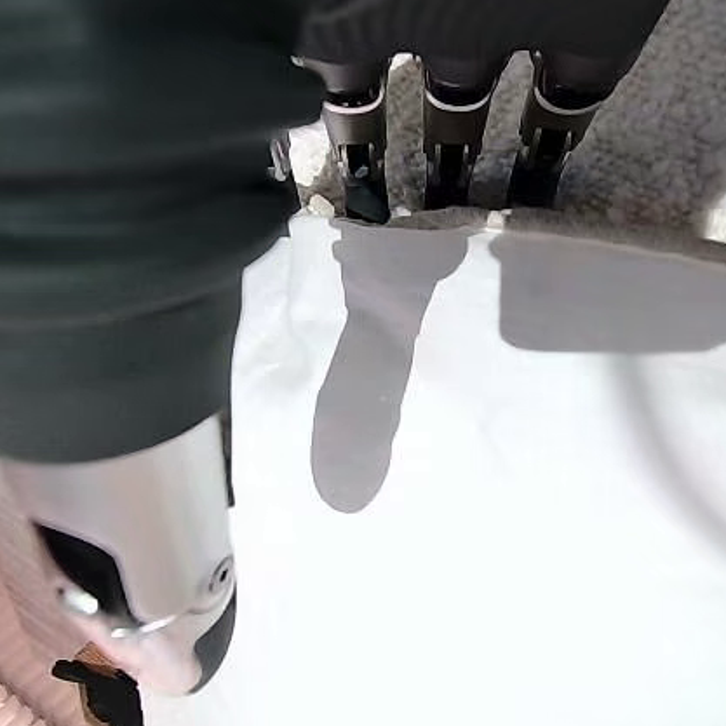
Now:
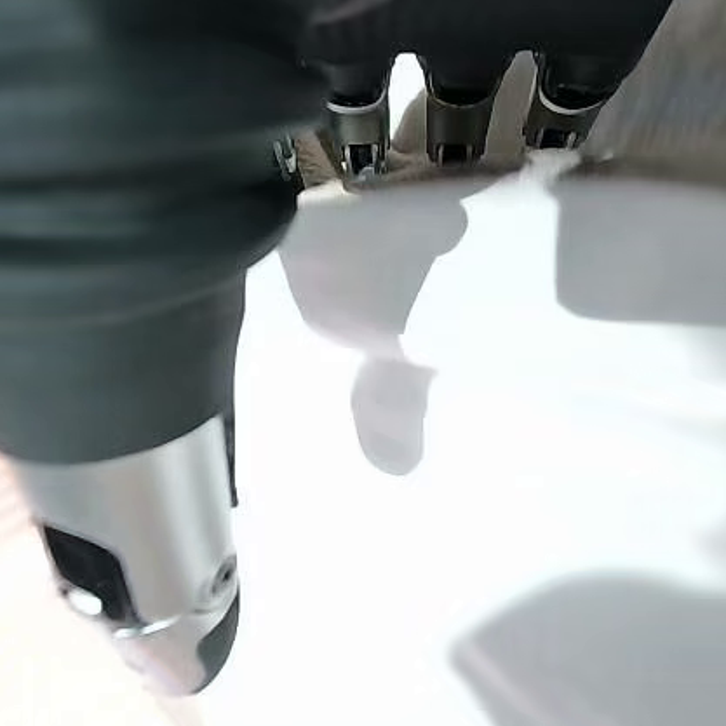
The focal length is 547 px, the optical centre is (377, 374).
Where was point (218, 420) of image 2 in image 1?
on the gripper
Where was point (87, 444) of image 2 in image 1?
on the gripper
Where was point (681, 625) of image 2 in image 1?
out of view
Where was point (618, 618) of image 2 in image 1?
out of view
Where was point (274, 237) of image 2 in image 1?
on the gripper
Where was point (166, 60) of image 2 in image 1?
on the gripper
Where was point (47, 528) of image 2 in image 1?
on the gripper
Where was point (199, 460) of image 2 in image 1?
on the gripper
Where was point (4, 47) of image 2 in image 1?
on the gripper
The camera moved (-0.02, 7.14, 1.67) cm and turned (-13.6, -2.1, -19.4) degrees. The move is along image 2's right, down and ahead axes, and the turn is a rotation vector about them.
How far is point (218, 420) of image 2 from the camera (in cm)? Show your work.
In image 1: it moves with the camera, so can't triangulate
Estimated depth ≈ 7.4 cm
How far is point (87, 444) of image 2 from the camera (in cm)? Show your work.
In image 1: it moves with the camera, so can't triangulate
Estimated depth ≈ 6.5 cm
